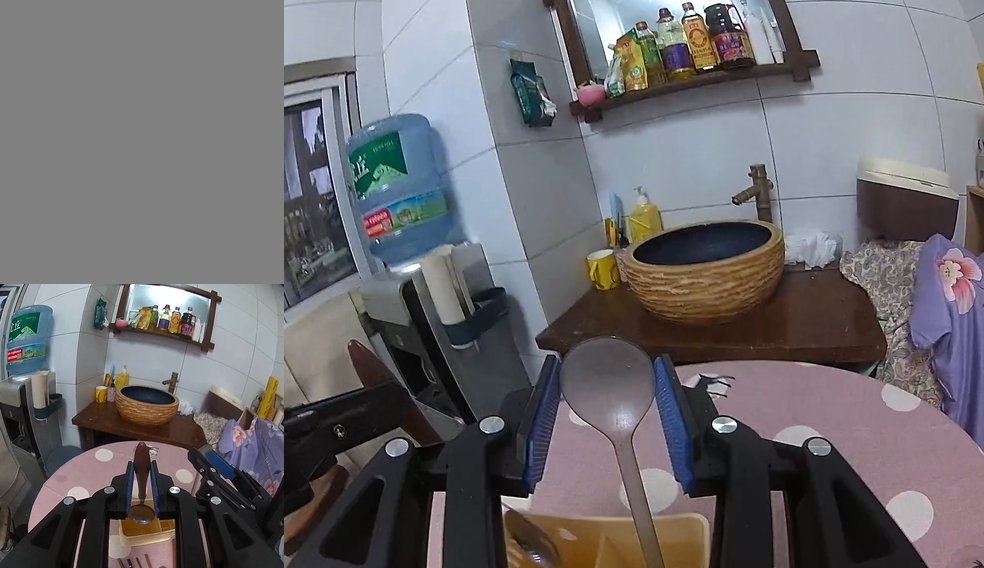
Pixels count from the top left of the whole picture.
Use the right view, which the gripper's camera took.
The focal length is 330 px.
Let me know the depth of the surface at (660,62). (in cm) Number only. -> 74.4
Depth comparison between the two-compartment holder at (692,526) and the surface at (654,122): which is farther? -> surface at (654,122)
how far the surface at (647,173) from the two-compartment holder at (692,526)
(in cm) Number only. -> 95.6
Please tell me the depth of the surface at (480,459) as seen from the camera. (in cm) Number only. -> 6.1
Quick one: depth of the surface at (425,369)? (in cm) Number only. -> 73.4
